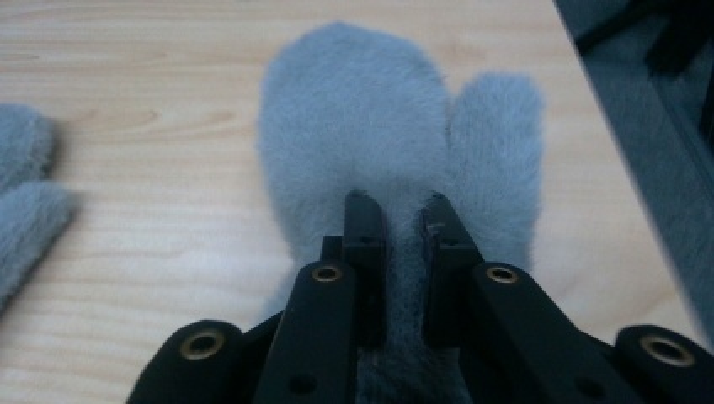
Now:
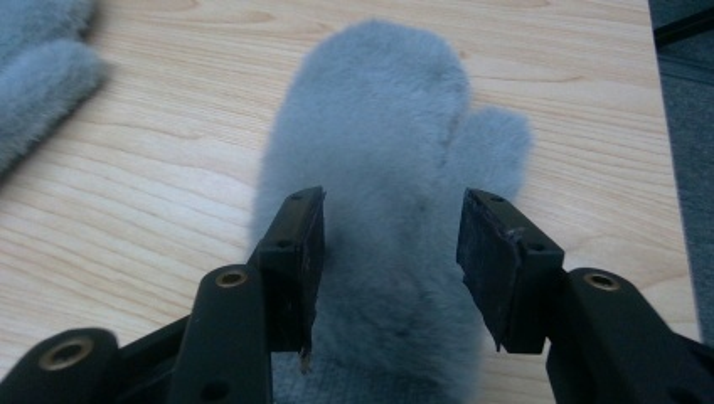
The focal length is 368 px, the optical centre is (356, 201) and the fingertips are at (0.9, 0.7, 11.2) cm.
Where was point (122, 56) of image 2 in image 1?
[89, 182]
